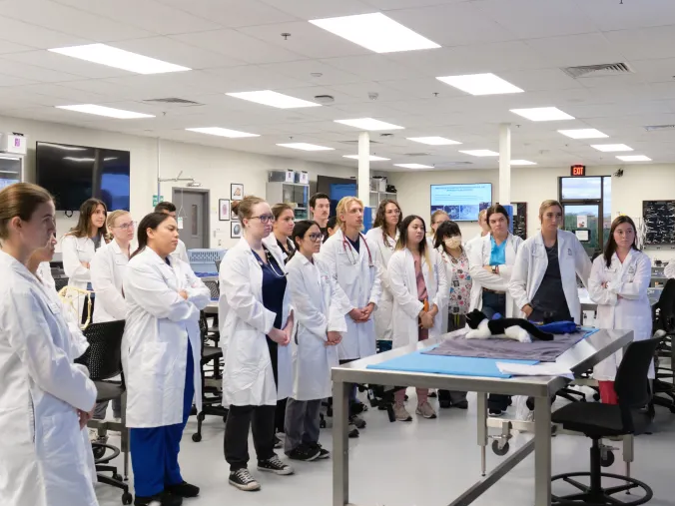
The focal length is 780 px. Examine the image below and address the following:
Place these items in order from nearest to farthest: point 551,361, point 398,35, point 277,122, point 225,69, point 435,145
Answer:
point 551,361
point 398,35
point 225,69
point 277,122
point 435,145

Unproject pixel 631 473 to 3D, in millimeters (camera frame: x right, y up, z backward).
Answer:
(1652, -1240, -4296)

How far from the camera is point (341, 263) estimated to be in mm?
5405

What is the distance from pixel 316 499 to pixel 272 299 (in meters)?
1.11

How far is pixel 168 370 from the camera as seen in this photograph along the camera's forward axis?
382 centimetres

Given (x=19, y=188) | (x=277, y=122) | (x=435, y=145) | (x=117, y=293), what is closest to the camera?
(x=19, y=188)

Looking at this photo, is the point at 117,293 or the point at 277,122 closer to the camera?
the point at 117,293

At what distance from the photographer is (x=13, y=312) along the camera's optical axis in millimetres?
2237

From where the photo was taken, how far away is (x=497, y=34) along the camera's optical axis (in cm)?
589

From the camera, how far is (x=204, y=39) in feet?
20.3

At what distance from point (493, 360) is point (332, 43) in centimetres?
398

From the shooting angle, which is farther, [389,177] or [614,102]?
[389,177]

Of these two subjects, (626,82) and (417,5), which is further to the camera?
(626,82)

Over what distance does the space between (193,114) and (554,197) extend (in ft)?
31.9

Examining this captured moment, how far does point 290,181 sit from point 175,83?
6922 mm

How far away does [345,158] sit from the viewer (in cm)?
1570

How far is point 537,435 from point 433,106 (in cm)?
705

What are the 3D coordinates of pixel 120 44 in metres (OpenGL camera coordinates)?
(-1.74, 1.68, -6.37)

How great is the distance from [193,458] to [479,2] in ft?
11.2

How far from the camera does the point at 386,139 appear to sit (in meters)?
12.5

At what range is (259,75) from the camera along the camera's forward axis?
754cm

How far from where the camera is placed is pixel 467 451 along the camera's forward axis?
479cm

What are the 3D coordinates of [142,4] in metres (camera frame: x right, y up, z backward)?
(-1.29, 1.66, -5.26)
